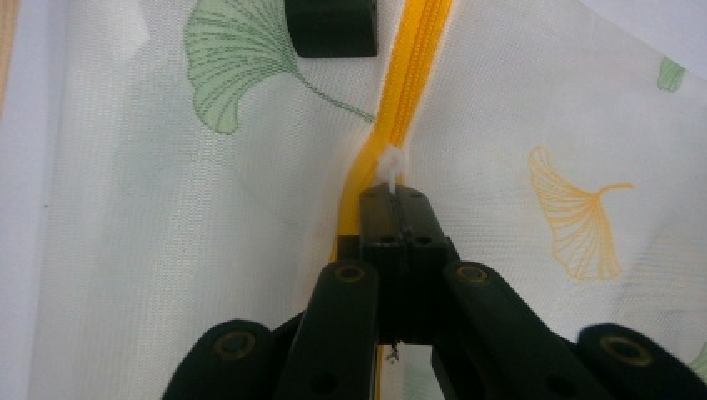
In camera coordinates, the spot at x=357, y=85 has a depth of 138 millimetres.
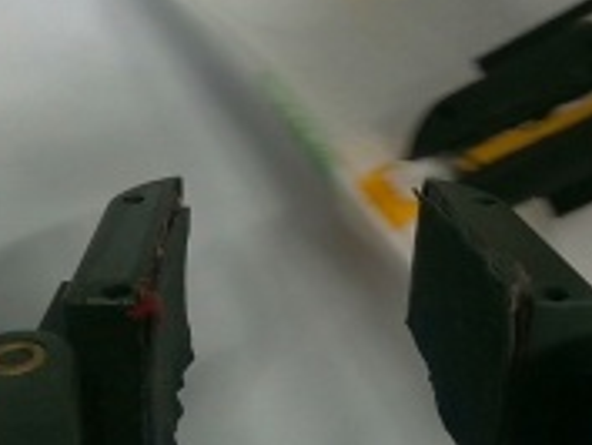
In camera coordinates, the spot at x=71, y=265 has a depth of 140 millimetres.
